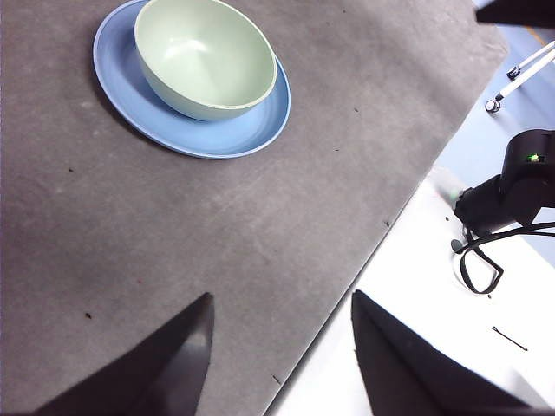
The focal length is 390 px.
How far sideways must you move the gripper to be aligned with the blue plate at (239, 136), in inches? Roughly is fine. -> 2 to the left
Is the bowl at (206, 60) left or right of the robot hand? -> left
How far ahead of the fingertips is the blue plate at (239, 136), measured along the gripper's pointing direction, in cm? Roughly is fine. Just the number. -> 31
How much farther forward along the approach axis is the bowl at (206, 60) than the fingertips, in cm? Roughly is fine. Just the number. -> 37
